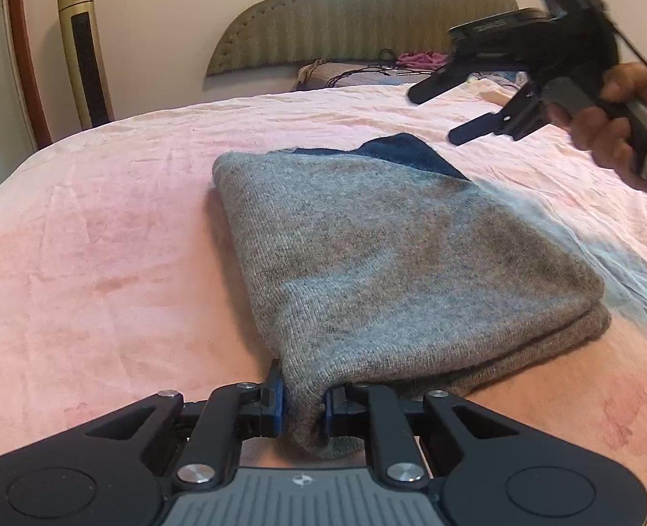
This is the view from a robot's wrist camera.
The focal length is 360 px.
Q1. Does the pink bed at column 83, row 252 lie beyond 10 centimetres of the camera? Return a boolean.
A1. True

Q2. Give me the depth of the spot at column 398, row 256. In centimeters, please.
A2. 19.1 centimetres.

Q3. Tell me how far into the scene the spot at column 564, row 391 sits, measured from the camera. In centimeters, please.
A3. 15.2 centimetres.

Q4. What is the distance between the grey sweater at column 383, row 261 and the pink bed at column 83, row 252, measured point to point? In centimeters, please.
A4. 23.9 centimetres.

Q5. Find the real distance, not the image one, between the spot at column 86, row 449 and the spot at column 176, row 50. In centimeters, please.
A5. 152.5 centimetres.

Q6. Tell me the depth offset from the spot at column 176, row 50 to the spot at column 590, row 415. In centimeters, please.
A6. -102.6 centimetres.

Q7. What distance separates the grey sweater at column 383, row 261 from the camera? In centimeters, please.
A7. 18.7 centimetres.

